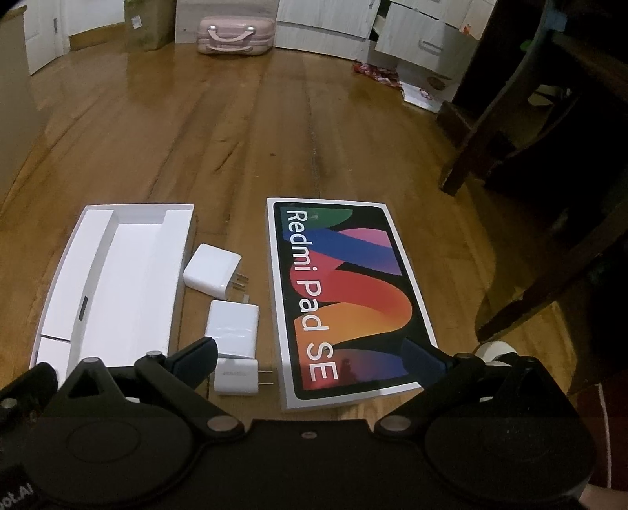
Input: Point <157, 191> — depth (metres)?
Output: 0.435 m
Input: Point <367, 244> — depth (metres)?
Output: 0.413 m
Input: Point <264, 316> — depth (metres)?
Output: 0.360 m
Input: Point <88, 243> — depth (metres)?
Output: 0.330 m
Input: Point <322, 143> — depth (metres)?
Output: 0.611 m
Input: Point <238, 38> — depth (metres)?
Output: 0.771 m
